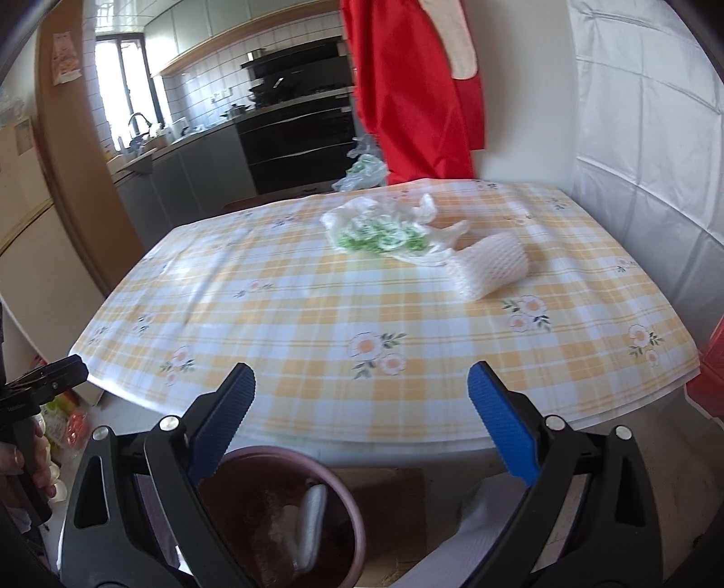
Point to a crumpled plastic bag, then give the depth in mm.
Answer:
[380,231], 371 mm

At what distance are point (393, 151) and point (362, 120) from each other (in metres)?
0.11

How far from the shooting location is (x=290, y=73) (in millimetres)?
1785

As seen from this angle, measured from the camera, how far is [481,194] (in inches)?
21.93

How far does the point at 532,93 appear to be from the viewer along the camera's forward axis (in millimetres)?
449

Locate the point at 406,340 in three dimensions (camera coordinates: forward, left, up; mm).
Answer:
(303, -48, -56)

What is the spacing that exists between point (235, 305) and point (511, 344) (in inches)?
15.08

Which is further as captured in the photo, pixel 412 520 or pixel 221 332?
pixel 412 520

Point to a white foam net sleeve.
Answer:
(491, 267)

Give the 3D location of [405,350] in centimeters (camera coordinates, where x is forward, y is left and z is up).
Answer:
(29.3, -4.6, -6.5)

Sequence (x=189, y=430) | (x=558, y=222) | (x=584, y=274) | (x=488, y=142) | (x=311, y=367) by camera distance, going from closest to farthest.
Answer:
(x=189, y=430) < (x=311, y=367) < (x=584, y=274) < (x=558, y=222) < (x=488, y=142)

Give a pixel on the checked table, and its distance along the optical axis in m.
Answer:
(317, 317), 0.353 m

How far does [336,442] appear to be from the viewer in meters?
0.23

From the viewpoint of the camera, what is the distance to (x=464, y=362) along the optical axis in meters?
0.27

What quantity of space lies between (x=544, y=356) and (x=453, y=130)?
50.8cm

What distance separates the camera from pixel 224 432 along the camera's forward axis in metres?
0.08

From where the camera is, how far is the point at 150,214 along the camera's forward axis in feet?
4.22

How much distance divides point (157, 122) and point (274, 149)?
1.50m

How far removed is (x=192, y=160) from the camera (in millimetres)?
1653

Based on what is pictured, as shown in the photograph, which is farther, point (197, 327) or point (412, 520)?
point (412, 520)
